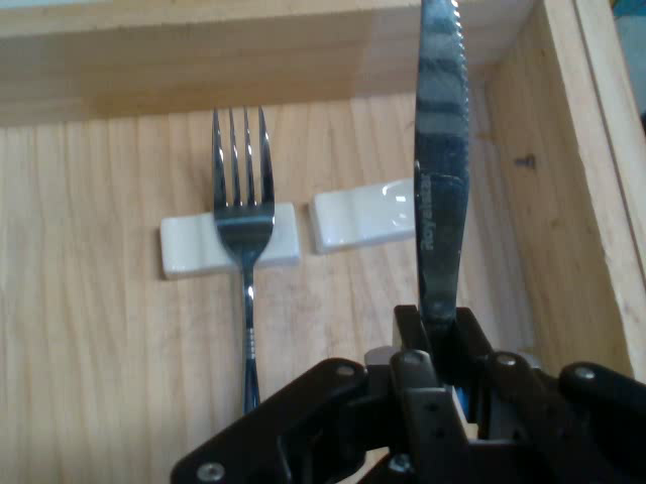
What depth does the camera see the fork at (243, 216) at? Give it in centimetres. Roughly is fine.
Around 33 cm
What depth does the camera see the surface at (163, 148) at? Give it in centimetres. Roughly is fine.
Around 36 cm
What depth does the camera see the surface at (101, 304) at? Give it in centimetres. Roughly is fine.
Around 33 cm
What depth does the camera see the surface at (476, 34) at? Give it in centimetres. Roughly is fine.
Around 33 cm
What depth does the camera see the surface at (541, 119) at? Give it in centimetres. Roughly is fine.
Around 32 cm
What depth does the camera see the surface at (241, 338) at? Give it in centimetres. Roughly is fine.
Around 33 cm
